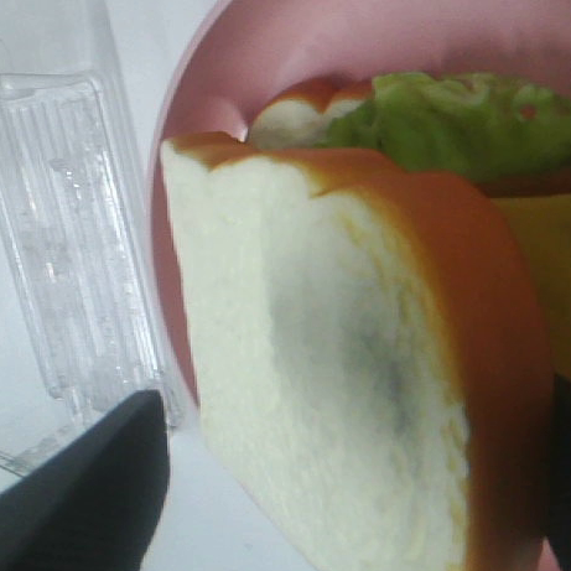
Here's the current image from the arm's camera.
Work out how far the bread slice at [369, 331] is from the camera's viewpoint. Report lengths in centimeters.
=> Looks like 10.4 centimetres.
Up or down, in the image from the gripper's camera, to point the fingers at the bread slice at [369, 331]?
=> Up, in the image.
